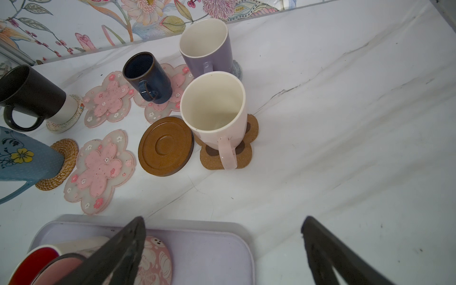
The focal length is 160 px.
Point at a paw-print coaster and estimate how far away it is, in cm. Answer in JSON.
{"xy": [209, 156], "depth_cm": 27.5}
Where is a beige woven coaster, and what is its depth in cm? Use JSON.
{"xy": [65, 145], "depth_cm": 36.2}
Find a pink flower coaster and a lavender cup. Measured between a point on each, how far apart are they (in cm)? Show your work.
Pink flower coaster: pixel (105, 163), depth: about 32.3 cm
Lavender cup: pixel (205, 45), depth: about 30.2 cm
Gap across the image: about 29.6 cm
Depth gap = 32.3 - 30.2 = 2.1 cm
Distance = sqrt(gap across the image^2 + depth gap^2) = sqrt(29.6^2 + 2.1^2) = 29.7 cm
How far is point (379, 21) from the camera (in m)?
0.313
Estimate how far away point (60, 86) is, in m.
0.465
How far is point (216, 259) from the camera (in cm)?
21.7
